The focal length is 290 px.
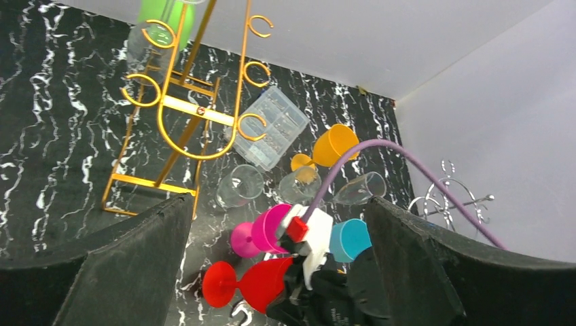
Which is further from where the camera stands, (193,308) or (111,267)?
(193,308)

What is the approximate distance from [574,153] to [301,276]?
2.330 ft

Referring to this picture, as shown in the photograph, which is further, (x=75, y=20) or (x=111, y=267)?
(x=75, y=20)

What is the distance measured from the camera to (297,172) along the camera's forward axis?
2.059 feet

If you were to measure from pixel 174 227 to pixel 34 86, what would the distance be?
0.596 m

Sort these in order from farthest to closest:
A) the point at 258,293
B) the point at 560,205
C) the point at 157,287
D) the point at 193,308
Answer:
1. the point at 560,205
2. the point at 193,308
3. the point at 258,293
4. the point at 157,287

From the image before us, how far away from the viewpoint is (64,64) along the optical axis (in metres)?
0.567

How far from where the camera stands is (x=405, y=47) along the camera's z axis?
0.837m

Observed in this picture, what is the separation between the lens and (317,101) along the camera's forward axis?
2.876 ft

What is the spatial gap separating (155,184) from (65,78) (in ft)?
0.923

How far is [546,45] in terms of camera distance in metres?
0.700

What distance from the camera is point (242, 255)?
23.99 inches

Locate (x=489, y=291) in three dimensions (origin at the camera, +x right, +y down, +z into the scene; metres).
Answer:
(0.044, 0.027, 0.061)

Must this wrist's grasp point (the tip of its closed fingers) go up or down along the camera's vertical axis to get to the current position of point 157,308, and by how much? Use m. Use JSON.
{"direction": "down", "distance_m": 0.036}

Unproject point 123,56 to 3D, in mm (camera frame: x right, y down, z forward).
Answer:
(-344, -238, 631)

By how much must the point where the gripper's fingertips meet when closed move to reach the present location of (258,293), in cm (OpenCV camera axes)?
(-3.2, 16.1, 26.1)

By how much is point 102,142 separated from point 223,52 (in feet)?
1.250

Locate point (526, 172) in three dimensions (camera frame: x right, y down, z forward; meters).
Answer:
(0.595, 0.015, 0.709)

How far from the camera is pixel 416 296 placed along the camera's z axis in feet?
0.313

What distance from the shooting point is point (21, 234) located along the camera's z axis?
17.80 inches

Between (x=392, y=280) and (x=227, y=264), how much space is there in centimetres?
45.2

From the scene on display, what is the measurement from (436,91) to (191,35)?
0.767 meters

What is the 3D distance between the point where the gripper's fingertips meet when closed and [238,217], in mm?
503

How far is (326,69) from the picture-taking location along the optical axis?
89.9 cm

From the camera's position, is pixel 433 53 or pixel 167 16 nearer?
pixel 167 16

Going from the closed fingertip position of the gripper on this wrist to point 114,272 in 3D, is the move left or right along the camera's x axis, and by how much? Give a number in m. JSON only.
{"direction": "left", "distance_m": 0.045}

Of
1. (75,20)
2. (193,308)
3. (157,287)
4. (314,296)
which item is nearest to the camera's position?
(157,287)
